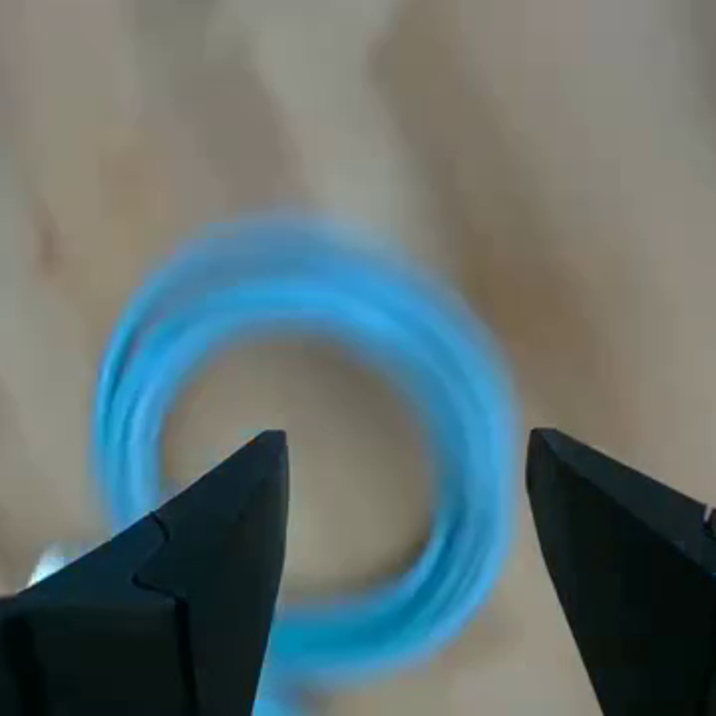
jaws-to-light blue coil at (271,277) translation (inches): 2 to the left, 0 up, 4 forward
